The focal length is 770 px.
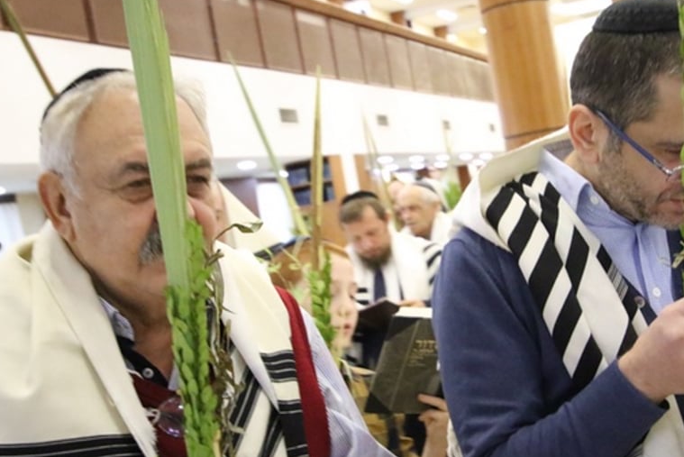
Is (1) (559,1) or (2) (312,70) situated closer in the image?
(2) (312,70)

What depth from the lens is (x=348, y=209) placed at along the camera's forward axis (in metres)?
3.92

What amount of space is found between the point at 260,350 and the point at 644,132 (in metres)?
0.66

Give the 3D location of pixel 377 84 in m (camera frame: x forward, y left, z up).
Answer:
(12.94, -0.60, 2.43)

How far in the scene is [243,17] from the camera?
9.76m

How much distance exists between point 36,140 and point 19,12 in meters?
1.12

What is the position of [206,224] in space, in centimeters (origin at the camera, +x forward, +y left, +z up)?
(104, 18, 0)

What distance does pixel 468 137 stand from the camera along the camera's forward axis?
54.6ft

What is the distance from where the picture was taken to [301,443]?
116cm

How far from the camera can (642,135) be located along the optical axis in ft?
3.62

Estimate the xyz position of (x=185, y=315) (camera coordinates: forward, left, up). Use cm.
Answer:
(76, 15, -8)

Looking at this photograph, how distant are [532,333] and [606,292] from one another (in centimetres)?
13

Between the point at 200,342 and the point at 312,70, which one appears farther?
the point at 312,70

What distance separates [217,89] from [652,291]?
27.3ft

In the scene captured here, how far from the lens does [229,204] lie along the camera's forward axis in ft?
7.13

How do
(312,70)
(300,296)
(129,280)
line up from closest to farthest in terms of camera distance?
(129,280) → (300,296) → (312,70)

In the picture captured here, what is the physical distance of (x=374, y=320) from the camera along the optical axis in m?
2.41

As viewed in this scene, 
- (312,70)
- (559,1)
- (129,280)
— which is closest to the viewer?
(129,280)

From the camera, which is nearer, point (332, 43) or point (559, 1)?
point (332, 43)

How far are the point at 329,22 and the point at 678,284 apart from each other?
11.1m

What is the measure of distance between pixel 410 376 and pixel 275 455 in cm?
49

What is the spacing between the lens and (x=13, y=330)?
106cm

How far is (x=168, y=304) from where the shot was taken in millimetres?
758
